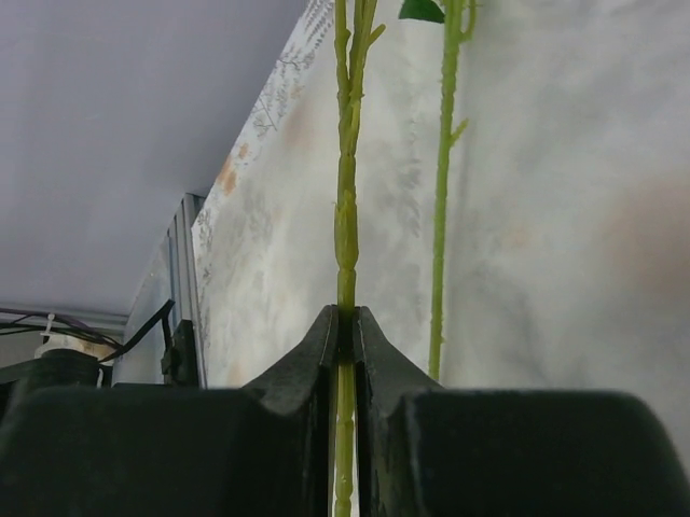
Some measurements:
(1) ok so pixel x=295, y=81 and pixel x=78, y=120, which one is further away from the camera in this shot
Solution: pixel x=78, y=120
(2) From the camera's point of view, is pixel x=152, y=222 more than 30 centimetres away?
Solution: yes
(3) what depth is pixel x=220, y=151 at
I need it in centimetres. Leave out the unit.
Solution: 55.6
(4) Which of pixel x=128, y=285 and pixel x=515, y=123 is the camera farther from?
Solution: pixel x=128, y=285
(5) From where this photo was taken, how far away is pixel x=538, y=55? I need it in centimetres. Leave out the unit.
Solution: 17.8
(6) For the log: distance between pixel x=295, y=81 and pixel x=128, y=285? I need it in centimetres. Leave out the unit.
Solution: 48.0
